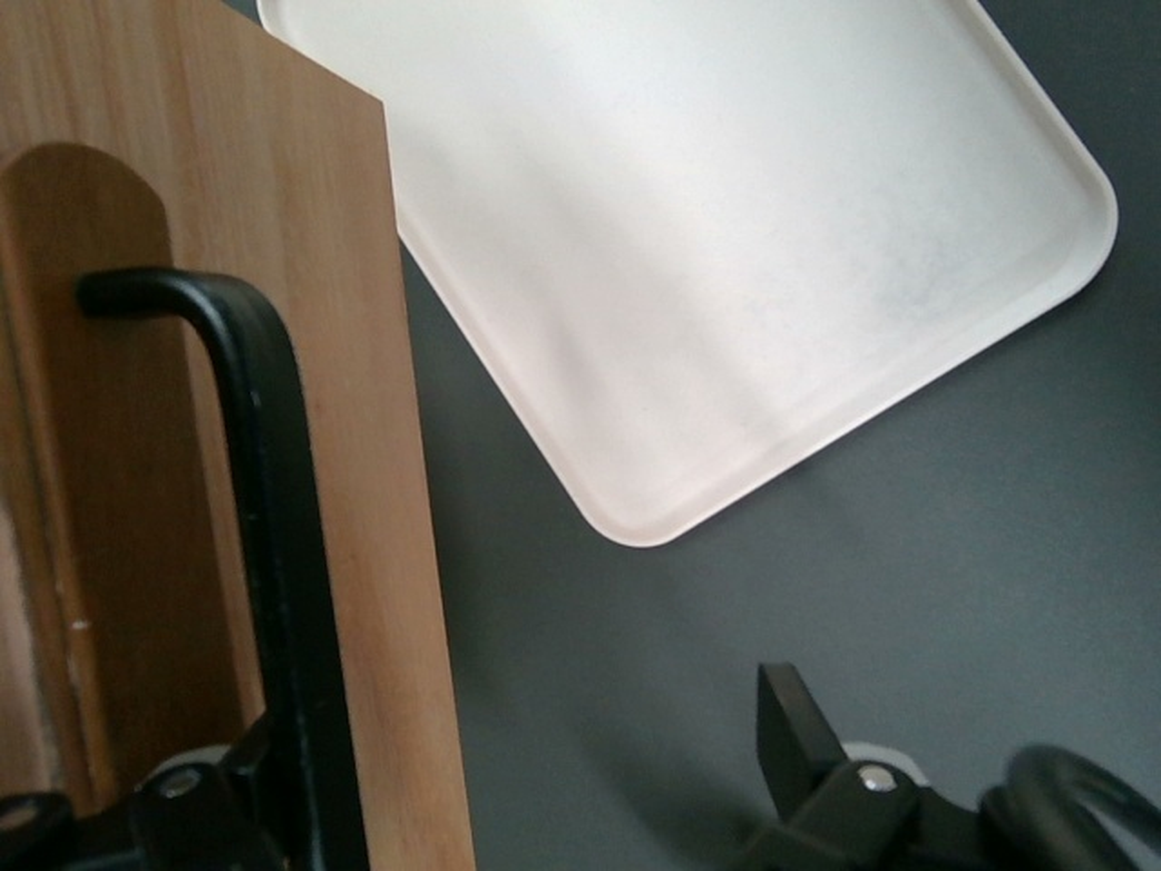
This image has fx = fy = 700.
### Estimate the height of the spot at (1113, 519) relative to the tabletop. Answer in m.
Roughly 0.000 meters.

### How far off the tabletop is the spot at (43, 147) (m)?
Roughly 0.259 meters.

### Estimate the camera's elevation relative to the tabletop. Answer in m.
Roughly 0.349 meters.

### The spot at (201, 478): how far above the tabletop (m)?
Roughly 0.241 meters.

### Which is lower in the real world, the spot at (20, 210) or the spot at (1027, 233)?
The spot at (1027, 233).

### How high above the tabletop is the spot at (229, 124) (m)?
Roughly 0.215 meters.

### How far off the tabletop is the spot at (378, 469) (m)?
Roughly 0.178 meters.

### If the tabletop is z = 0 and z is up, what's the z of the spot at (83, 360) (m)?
Roughly 0.261 meters.

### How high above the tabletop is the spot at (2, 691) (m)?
Roughly 0.279 meters.

